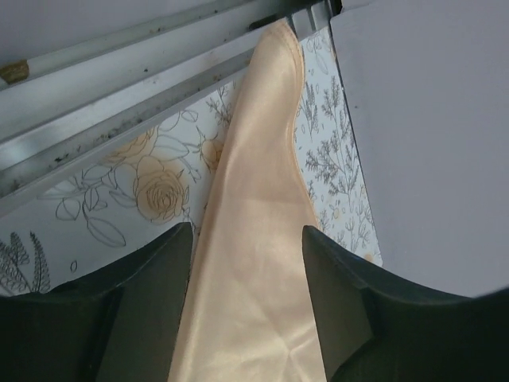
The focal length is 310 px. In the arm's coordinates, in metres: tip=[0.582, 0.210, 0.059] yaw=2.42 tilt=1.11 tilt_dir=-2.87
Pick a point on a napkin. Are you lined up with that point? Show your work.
Napkin: pixel (254, 199)
Spot straight below the gripper: (201, 225)
Gap right in the picture: about 0.041 m
Gap up in the picture: about 0.012 m
Picture right, in the arm's axes = (cos(yaw), sin(yaw)) = (cos(2.42), sin(2.42)) = (-0.751, 0.661)
Picture up, in the arm's axes = (-sin(yaw), cos(yaw)) = (-0.661, -0.751)
Move = gap right * picture right + gap up * picture up = 0.041 * (-0.751, 0.661) + 0.012 * (-0.661, -0.751) = (-0.039, 0.018) m
Target = tip + move = (0.582, 0.210) + (-0.039, 0.018) = (0.543, 0.228) m
Length of the move = sqrt((-0.039)^2 + 0.018^2) = 0.043 m
Lined up (within 0.02 m)? 0.043 >= 0.02, so no
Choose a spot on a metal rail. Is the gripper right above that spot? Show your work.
Metal rail: pixel (119, 95)
Spot straight below the gripper: (201, 225)
Gap right in the picture: about -0.038 m
Gap up in the picture: about 0.065 m
Picture right, in the arm's axes = (cos(yaw), sin(yaw)) = (cos(2.42), sin(2.42)) = (-0.751, 0.661)
Picture up, in the arm's axes = (-sin(yaw), cos(yaw)) = (-0.661, -0.751)
Move = gap right * picture right + gap up * picture up = -0.038 * (-0.751, 0.661) + 0.065 * (-0.661, -0.751) = (-0.014, -0.074) m
Target = tip + move = (0.582, 0.210) + (-0.014, -0.074) = (0.568, 0.136) m
Length of the move = sqrt((-0.014)^2 + (-0.074)^2) = 0.075 m
Lined up (within 0.02 m)? 0.075 >= 0.02, so no
